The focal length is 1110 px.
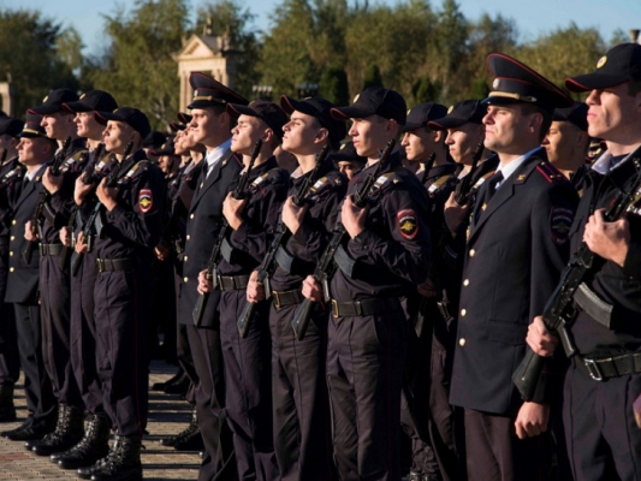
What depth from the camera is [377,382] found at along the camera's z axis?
18.4 feet

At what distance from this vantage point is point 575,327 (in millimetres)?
4273

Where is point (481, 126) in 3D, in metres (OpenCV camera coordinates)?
(1.06, -0.75, 7.25)

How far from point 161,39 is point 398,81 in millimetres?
14087

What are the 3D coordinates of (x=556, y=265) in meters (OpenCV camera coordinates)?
(0.98, 0.10, 4.60)

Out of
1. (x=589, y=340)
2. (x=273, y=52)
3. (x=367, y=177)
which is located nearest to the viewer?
(x=589, y=340)

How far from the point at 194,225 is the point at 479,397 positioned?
2.82 meters

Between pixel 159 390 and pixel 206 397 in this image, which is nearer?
pixel 206 397

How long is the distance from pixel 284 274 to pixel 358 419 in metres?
1.00

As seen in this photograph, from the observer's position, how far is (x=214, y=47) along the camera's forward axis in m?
48.1

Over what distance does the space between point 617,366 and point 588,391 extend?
0.60 feet

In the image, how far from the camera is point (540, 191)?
4.76 meters

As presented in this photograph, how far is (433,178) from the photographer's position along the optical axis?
7440 mm

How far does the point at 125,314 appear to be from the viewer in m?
7.40

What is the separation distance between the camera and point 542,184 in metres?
4.79

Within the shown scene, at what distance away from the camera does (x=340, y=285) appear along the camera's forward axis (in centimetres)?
575

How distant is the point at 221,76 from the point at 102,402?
3382cm

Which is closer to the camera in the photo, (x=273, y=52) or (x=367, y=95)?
(x=367, y=95)

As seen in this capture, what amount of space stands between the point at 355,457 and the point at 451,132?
253cm

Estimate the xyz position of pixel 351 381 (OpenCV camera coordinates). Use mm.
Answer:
(161, 727, 5686)

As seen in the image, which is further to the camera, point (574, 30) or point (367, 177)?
point (574, 30)

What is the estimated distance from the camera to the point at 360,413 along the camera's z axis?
5646 millimetres

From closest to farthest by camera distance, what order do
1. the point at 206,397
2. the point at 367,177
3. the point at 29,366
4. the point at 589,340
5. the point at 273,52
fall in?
the point at 589,340, the point at 367,177, the point at 206,397, the point at 29,366, the point at 273,52
